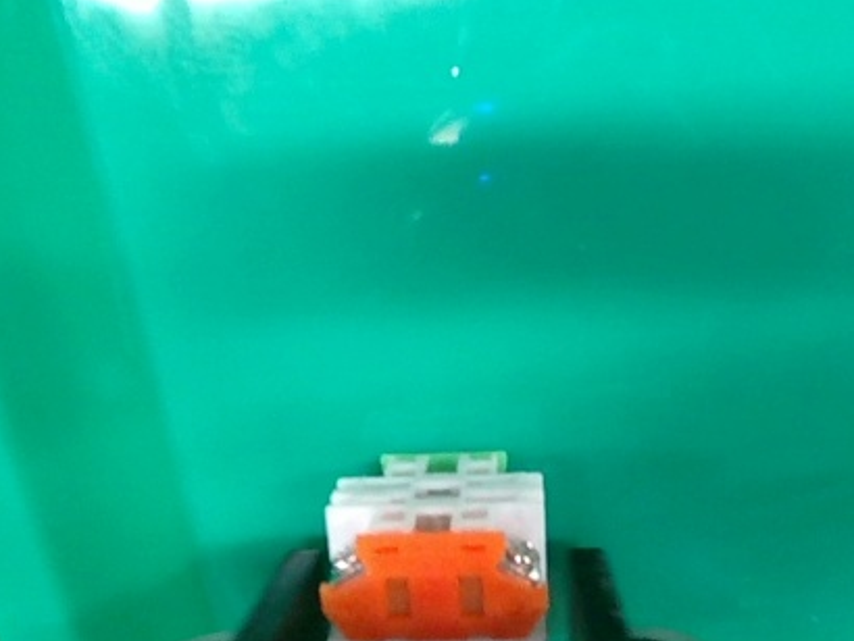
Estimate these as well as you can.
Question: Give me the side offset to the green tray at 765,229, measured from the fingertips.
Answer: Right: 57 millimeters.

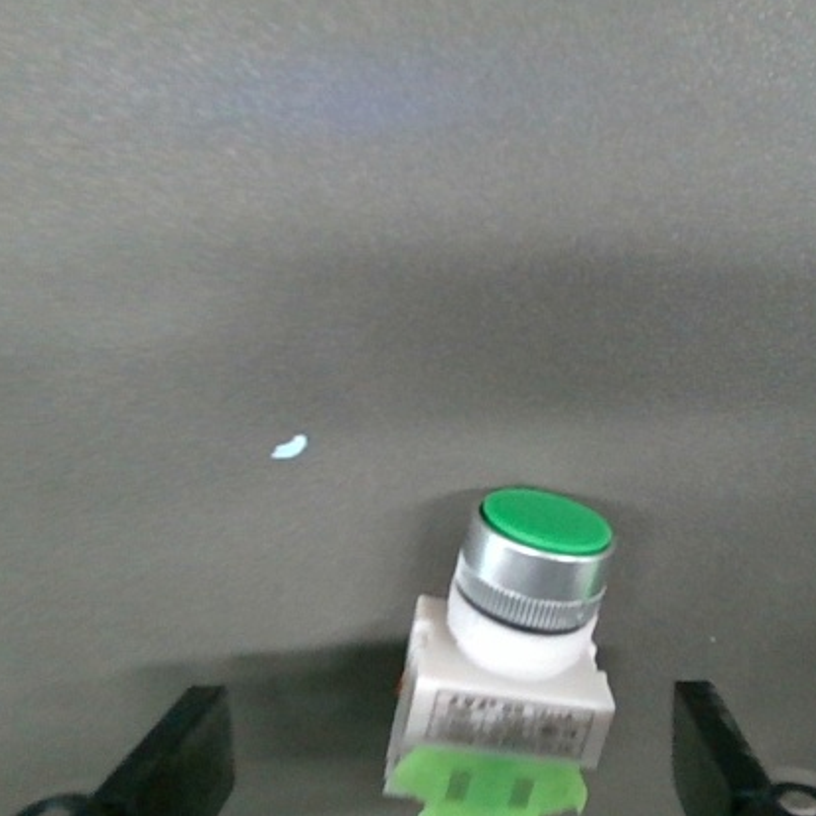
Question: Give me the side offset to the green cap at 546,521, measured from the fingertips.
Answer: Right: 18 millimeters.

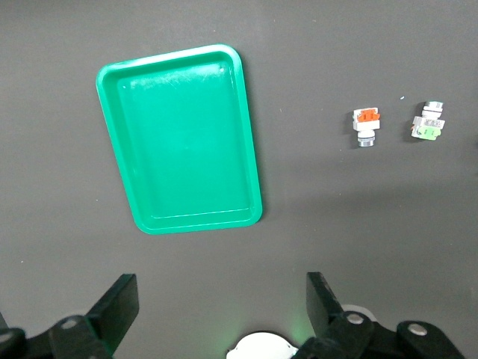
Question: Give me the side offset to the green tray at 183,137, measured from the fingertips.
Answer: Left: 101 millimeters.

